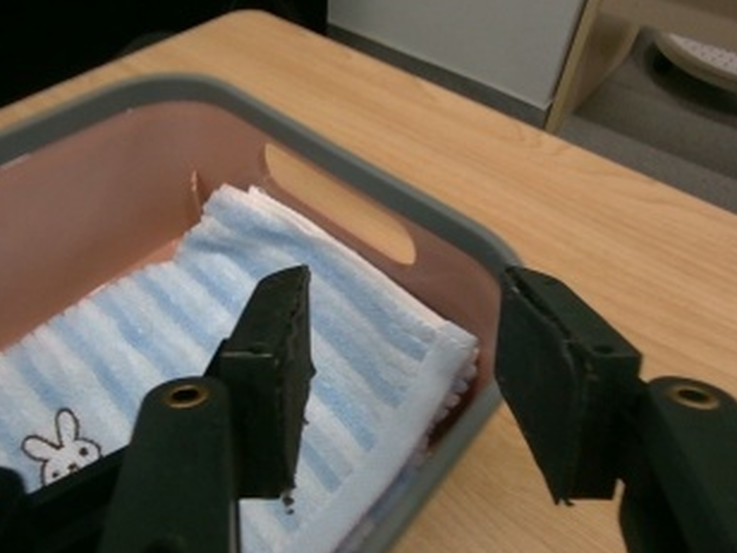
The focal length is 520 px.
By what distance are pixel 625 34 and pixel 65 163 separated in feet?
5.43

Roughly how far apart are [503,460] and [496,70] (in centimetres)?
131.5

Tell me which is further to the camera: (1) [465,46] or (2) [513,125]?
(1) [465,46]

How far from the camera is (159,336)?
0.21 meters

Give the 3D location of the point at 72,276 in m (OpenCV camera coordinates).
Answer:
(-0.136, 0.000, 0.236)

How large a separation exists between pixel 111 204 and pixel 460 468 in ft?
0.62

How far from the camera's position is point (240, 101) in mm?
209

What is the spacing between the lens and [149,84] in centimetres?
21.4

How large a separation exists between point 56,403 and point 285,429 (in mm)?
151

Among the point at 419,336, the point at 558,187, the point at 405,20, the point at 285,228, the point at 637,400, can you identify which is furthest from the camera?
the point at 405,20

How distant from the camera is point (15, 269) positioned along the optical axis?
0.700 ft

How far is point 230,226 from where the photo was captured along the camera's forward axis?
0.23 metres

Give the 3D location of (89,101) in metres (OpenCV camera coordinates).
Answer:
(-0.110, -0.069, 0.202)

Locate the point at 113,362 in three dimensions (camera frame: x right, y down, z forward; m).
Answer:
(-0.098, 0.033, 0.198)

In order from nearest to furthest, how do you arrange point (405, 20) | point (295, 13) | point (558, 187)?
point (558, 187) < point (295, 13) < point (405, 20)

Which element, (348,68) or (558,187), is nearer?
(558,187)

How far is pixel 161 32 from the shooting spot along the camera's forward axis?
147.8 cm

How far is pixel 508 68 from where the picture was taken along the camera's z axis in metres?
1.32

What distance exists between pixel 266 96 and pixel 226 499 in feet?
1.17

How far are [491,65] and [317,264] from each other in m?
1.30

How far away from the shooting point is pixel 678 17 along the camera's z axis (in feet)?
3.47

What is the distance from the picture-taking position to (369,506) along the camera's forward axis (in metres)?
0.16

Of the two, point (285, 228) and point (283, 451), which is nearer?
point (283, 451)
